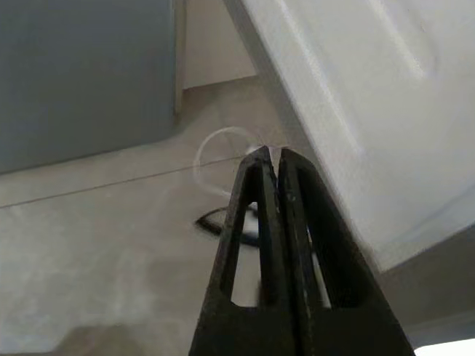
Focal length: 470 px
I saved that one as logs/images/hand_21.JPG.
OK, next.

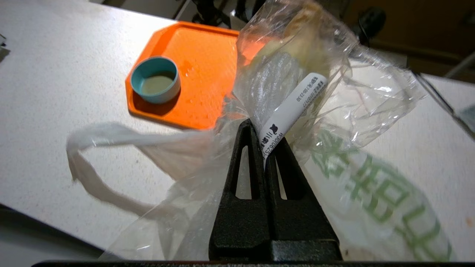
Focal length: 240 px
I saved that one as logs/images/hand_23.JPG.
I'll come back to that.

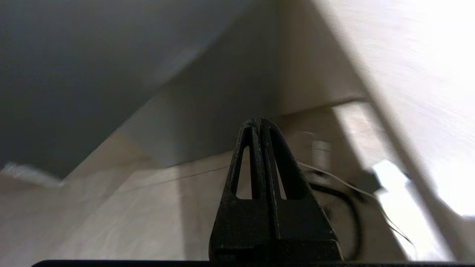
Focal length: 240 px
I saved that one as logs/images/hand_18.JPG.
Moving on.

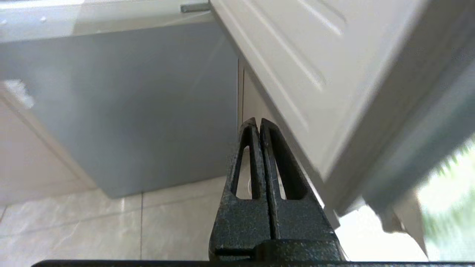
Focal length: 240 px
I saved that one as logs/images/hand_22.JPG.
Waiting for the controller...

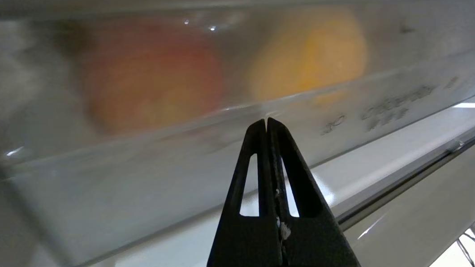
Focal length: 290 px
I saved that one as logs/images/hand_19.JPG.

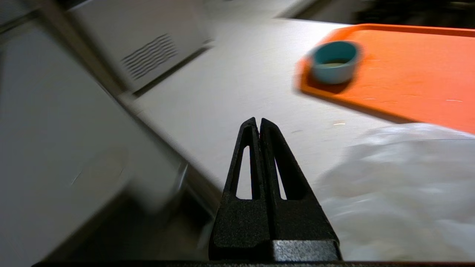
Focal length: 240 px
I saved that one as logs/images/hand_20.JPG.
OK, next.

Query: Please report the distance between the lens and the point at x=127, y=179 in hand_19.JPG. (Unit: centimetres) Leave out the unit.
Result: 15.2
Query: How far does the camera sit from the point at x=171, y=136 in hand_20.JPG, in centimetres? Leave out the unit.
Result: 57.3
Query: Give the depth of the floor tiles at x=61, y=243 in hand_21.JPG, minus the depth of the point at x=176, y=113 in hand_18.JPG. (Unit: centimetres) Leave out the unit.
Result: 15.4
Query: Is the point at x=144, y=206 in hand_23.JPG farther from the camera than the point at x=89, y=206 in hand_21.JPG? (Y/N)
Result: N
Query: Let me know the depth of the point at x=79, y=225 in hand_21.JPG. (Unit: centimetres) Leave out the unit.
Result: 103.3
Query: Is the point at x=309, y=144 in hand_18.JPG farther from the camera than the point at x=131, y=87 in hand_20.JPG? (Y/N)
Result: Y
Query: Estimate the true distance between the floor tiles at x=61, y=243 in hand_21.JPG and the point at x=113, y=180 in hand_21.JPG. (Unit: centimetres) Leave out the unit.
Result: 18.2
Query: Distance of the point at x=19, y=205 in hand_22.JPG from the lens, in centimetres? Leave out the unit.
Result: 109.0
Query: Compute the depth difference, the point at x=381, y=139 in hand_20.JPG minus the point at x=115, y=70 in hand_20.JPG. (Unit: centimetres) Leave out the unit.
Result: -25.1
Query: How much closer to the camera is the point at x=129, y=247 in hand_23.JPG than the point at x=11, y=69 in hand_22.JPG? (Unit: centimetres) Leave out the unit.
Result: 12.9
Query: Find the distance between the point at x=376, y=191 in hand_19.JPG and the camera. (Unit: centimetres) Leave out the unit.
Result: 26.9
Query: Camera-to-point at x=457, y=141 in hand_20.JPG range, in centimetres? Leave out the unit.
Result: 36.3
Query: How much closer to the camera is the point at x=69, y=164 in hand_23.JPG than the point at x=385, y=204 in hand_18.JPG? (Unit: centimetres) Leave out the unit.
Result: 47.4
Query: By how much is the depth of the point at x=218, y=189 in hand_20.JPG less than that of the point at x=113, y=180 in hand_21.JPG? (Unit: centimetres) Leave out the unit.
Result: 65.5
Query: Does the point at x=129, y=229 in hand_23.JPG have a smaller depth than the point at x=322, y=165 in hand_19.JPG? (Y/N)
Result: N
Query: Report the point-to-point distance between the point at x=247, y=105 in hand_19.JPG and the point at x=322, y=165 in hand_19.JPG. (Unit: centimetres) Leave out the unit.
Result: 12.3
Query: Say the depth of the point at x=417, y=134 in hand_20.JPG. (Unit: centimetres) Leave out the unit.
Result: 40.1
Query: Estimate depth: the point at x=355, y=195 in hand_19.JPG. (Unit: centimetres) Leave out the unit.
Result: 25.8
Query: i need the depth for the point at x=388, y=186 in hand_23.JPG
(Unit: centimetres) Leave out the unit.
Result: 48.6
